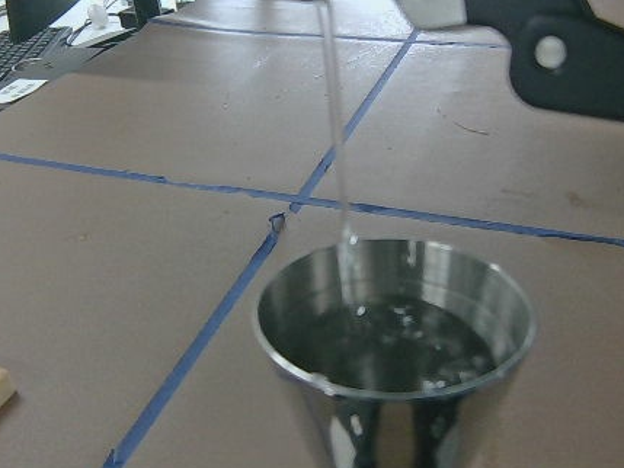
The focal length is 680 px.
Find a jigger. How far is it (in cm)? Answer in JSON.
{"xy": [396, 400], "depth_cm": 16.1}
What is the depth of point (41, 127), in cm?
72.0
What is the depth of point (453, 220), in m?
0.53
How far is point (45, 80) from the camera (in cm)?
92.6
